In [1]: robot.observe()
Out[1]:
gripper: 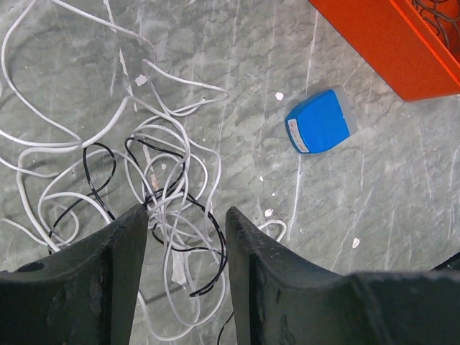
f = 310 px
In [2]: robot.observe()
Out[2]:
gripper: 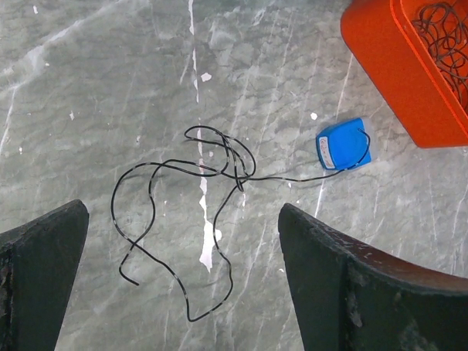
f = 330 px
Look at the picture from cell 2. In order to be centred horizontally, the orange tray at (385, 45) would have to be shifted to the left.
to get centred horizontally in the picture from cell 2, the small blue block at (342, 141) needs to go left.
